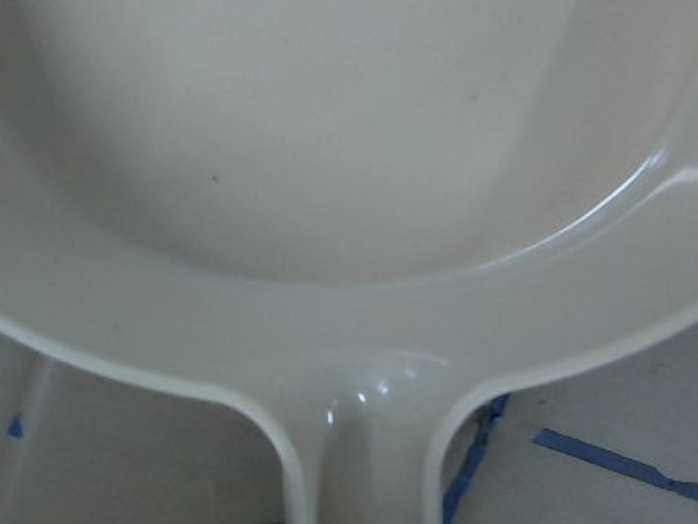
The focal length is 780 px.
Q: Find out if the point at x=675, y=178 is farther than 30 cm from the camera
Write 1 for yes and 0 for no.
A: 0
Q: Guess how far the point at x=338, y=235 is from the lens. Give it in cm. Round it. Reply in plain English.
A: The distance from the camera to the point at x=338, y=235 comes out to 22 cm.
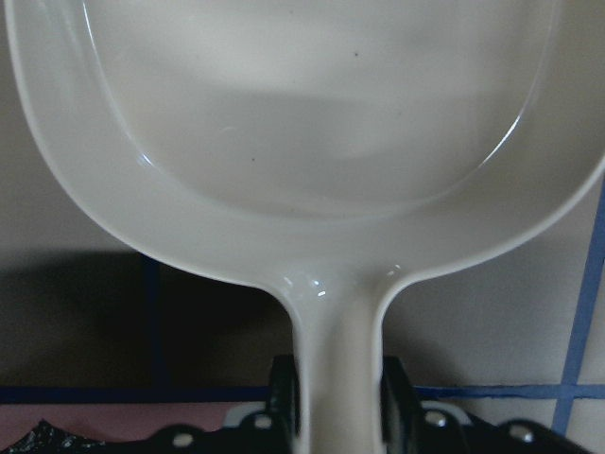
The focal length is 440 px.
Q: Find out if the point at x=218, y=114 is farther than 10 cm from the camera
Write 1 for yes and 0 for no.
A: 1
Q: Guess how far the point at x=39, y=186 is from the lens. Give it in cm. Round it. Reply in plain English.
A: The distance from the camera to the point at x=39, y=186 comes out to 22 cm.
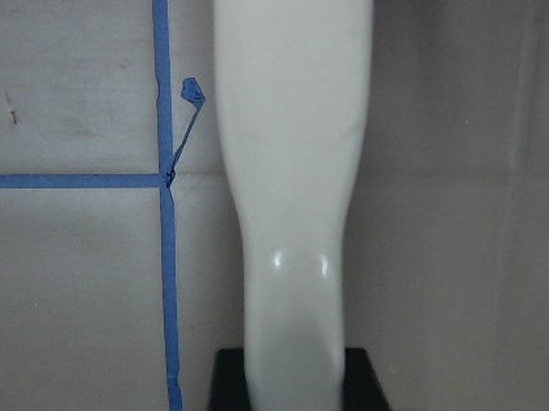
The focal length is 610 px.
Q: Find out if the point at x=199, y=187 is farther than 60 cm from the camera
Write 1 for yes and 0 for no.
A: 0
Q: Guess how far the point at x=190, y=185 is from the lens. Give it in cm. Round it. Reply in plain English.
A: The distance from the camera to the point at x=190, y=185 comes out to 42 cm.
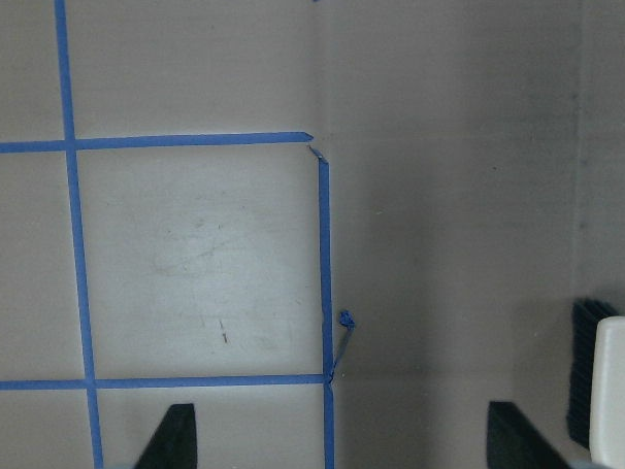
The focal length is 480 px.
Q: Find out if the point at x=78, y=373 is farther than 30 cm from the camera
Write 1 for yes and 0 for no.
A: 1
Q: Guess how far the point at x=232, y=305 is from the lens. Give it in cm. Round it. Reply in plain English.
A: The distance from the camera to the point at x=232, y=305 comes out to 47 cm.
